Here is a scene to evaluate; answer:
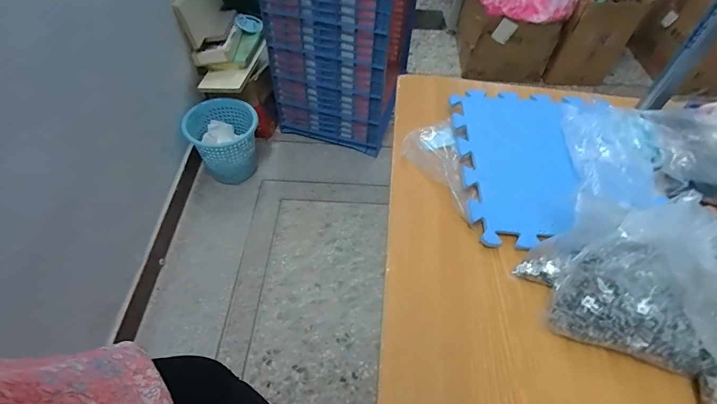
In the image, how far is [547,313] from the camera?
1.473 feet

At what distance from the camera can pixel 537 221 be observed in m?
0.52

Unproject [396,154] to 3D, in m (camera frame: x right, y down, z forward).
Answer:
(0.057, -0.072, 0.602)

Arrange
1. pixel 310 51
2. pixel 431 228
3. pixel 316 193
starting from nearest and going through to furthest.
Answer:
pixel 431 228 < pixel 310 51 < pixel 316 193

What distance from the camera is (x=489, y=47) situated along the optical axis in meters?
1.92

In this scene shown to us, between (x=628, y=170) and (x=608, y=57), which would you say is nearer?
(x=628, y=170)

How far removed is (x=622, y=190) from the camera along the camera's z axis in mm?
526

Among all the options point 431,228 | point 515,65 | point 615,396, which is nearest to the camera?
point 615,396

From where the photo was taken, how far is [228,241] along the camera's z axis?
4.591ft

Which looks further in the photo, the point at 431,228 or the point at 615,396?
the point at 431,228

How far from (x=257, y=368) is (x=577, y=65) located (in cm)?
208.2

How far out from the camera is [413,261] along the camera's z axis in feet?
1.63

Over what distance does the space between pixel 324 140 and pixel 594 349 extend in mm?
1438

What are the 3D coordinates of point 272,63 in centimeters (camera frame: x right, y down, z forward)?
(-33.6, -54.0, 153.0)

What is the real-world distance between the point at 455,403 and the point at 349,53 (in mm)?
1210

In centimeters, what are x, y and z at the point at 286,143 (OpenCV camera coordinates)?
(-32.0, -26.2, 174.9)

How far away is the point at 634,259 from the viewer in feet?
1.38

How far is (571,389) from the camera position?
41.5cm

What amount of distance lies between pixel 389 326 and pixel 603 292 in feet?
0.74

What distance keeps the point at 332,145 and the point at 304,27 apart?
0.51 m

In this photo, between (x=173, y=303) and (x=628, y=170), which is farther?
(x=173, y=303)

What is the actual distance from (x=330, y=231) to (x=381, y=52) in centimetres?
65.0

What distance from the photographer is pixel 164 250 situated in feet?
4.58
